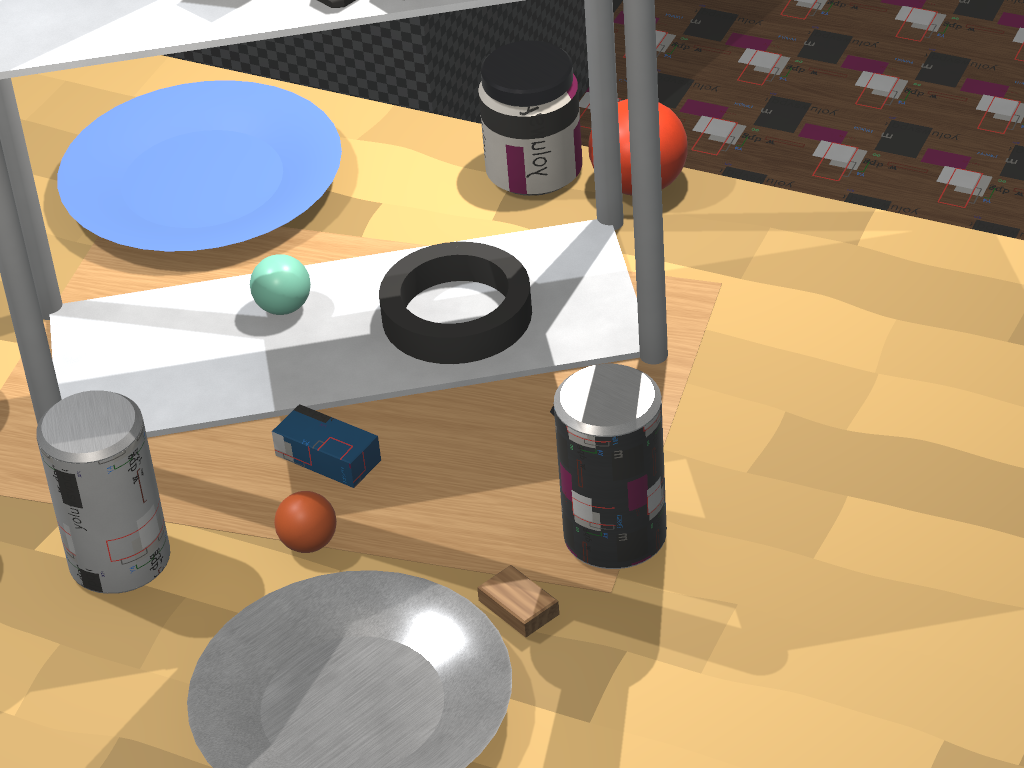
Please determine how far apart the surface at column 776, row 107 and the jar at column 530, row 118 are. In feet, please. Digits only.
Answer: 5.7
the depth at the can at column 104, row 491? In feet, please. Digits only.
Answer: 5.4
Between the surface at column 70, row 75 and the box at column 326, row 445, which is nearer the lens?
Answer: box at column 326, row 445
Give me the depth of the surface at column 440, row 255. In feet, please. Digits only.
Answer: 6.3
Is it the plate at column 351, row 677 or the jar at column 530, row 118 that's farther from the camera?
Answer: jar
